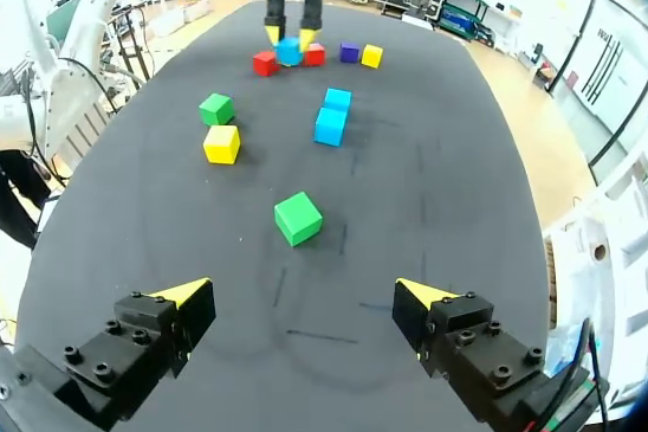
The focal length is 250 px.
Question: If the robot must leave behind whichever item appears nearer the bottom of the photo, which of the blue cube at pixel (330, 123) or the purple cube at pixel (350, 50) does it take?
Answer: The purple cube

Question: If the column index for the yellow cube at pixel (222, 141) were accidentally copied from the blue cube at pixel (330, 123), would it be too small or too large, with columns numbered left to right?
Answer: Too large

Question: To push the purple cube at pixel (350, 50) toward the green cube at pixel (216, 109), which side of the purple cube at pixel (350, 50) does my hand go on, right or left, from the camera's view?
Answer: Right

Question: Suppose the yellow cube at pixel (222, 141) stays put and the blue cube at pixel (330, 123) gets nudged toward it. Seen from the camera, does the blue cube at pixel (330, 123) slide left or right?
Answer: Left

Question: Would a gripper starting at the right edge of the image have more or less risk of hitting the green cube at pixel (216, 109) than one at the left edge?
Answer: Less

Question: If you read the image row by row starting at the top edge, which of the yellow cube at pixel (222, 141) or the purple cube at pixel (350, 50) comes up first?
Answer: The purple cube

